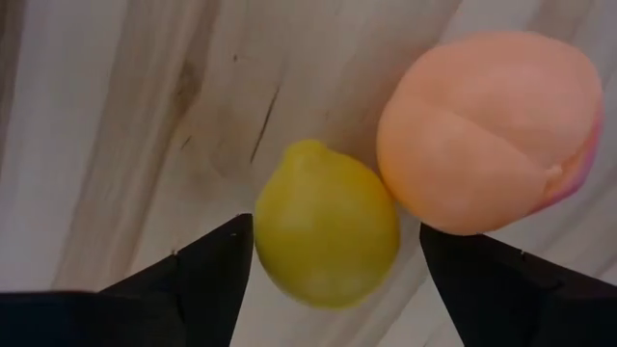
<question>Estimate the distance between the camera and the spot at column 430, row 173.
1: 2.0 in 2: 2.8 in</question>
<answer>2</answer>
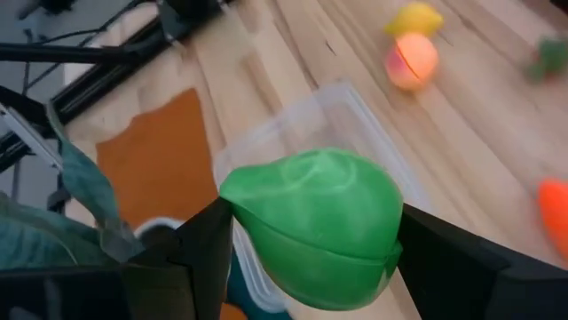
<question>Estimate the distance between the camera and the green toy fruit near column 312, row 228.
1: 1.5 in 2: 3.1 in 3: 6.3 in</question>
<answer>2</answer>
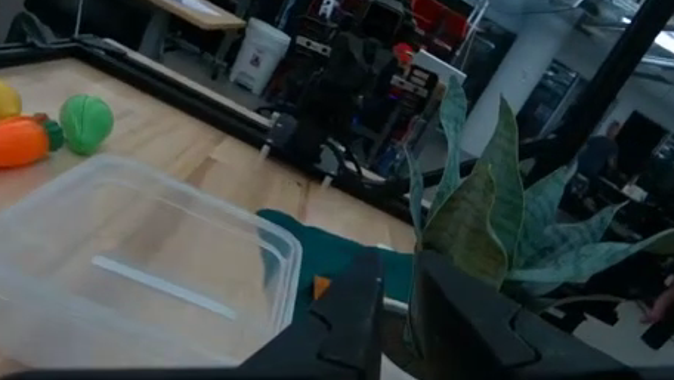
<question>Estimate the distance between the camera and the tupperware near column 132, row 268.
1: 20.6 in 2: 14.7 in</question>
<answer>2</answer>
